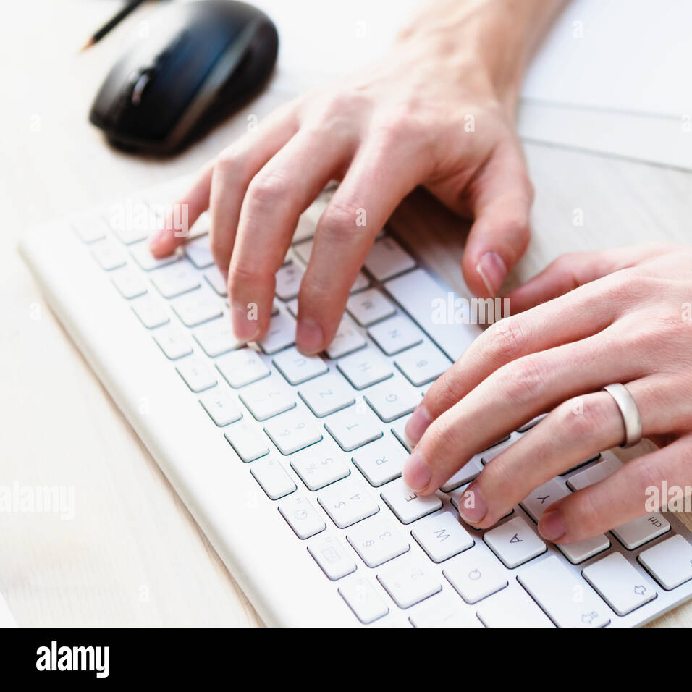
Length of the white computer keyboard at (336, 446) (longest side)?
Judging from the image, the white computer keyboard at (336, 446) is about 10.2 in long.
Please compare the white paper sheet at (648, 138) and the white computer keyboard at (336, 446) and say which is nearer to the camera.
Of the white paper sheet at (648, 138) and the white computer keyboard at (336, 446), the shallower in depth is the white computer keyboard.
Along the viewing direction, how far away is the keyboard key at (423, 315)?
The keyboard key at (423, 315) has a depth from the camera of 20.9 in.
